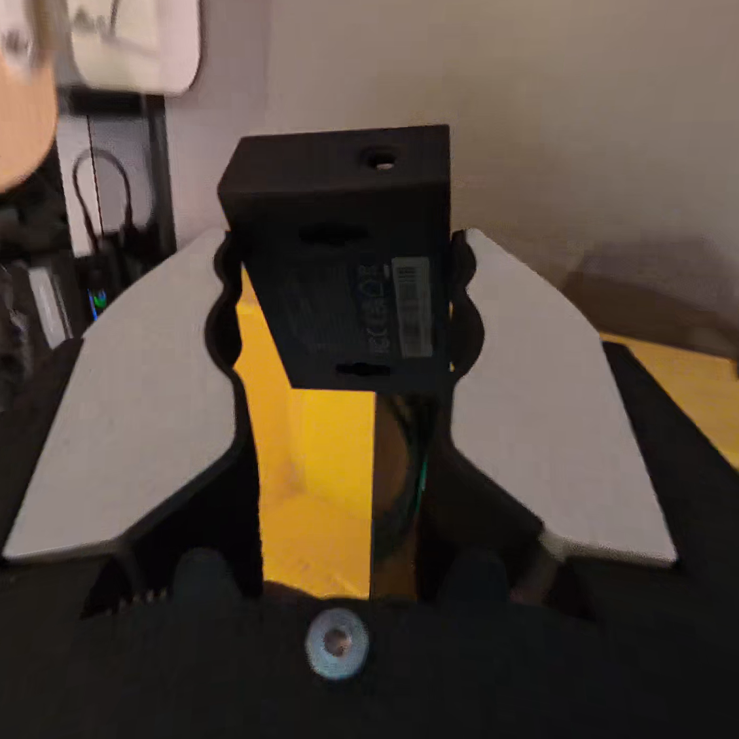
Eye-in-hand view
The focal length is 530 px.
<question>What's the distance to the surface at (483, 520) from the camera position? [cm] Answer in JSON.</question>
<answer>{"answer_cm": 7.3}</answer>
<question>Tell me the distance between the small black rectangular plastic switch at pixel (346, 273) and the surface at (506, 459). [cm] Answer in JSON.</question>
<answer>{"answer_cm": 6.7}</answer>
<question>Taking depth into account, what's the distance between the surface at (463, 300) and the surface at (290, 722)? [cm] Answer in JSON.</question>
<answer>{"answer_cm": 7.1}</answer>
